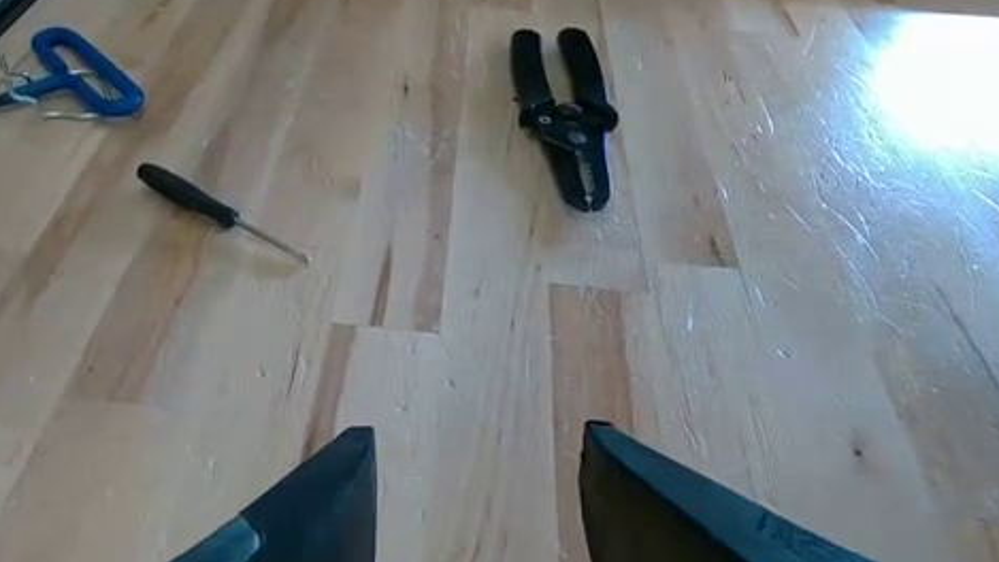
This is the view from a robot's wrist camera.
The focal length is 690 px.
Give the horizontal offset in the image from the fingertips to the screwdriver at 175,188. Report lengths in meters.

left: 0.120 meters

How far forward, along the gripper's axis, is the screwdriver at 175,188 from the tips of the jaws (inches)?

8.6 inches

